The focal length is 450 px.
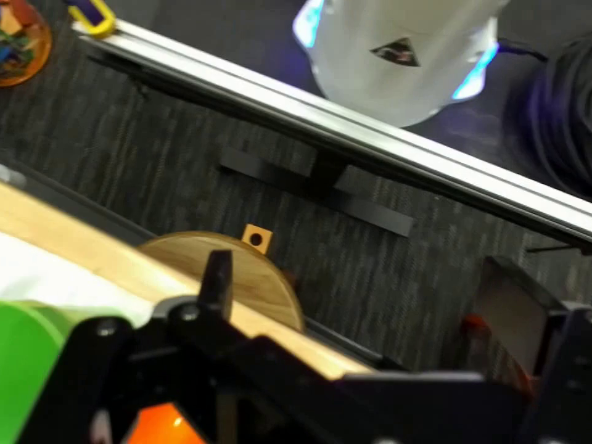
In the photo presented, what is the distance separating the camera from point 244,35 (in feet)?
1.467

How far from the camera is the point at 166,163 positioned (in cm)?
158.6

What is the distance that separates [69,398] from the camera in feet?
0.269

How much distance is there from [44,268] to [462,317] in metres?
1.415

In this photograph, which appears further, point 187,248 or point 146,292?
point 187,248

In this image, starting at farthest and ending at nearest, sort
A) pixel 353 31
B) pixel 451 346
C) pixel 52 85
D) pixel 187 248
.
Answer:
pixel 52 85 → pixel 451 346 → pixel 187 248 → pixel 353 31

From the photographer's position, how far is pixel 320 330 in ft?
4.810

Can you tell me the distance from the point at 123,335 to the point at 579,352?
0.099 m

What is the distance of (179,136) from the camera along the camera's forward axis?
5.250 feet

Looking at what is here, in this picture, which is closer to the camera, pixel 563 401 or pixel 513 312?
pixel 563 401

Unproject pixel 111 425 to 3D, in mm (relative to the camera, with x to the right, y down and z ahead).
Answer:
(-35, 39, 84)

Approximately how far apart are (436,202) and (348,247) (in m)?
0.345

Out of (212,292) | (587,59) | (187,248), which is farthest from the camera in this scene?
(187,248)

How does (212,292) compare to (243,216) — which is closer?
(212,292)

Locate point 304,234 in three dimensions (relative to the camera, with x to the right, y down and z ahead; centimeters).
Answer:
(2.7, 4.1, 155.2)

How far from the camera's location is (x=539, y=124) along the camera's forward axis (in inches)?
17.96

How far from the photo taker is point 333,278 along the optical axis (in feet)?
5.020

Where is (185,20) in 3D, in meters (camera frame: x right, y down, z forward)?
(-0.111, -0.202, 0.447)

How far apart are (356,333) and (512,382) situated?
52.2 cm

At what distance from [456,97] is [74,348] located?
0.447 m

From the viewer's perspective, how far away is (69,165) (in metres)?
1.581

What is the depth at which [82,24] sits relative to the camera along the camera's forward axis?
408 mm

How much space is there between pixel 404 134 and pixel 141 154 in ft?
4.390
